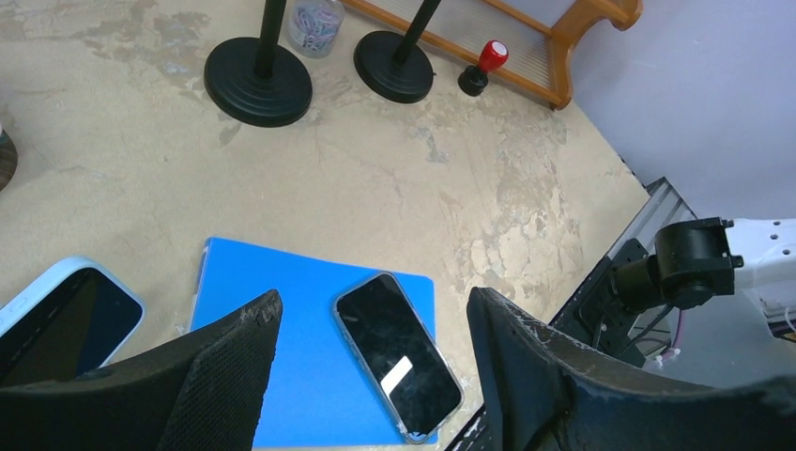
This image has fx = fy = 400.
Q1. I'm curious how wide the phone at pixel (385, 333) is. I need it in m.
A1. I'd estimate 0.071 m.

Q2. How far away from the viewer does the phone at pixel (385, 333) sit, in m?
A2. Estimated at 0.380 m.

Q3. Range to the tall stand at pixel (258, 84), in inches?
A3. 16.7 in from the camera.

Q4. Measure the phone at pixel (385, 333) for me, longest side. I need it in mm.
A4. Best guess, 148 mm.

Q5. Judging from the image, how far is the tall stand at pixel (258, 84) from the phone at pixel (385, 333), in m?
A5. Roughly 0.289 m.

